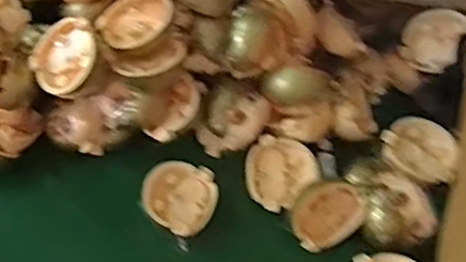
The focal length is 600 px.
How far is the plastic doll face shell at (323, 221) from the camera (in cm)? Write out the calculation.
Endpoints: (288, 216), (366, 216)
Physical size ≈ 5.3 cm
Apparent size = 366 - 288 = 78 px
Distance = focal length × physical size / apparent size = 600 × 5.3 / 78 = 40.8 cm
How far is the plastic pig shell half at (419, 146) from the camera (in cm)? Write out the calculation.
Endpoints: (380, 152), (459, 152)
Physical size ≈ 5.8 cm
Apparent size = 459 - 380 = 79 px
Distance = focal length × physical size / apparent size = 600 × 5.8 / 79 = 44.1 cm
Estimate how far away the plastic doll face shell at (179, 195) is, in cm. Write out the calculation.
Endpoints: (140, 200), (218, 200)
Physical size ≈ 5.3 cm
Apparent size = 218 - 140 = 78 px
Distance = focal length × physical size / apparent size = 600 × 5.3 / 78 = 40.8 cm
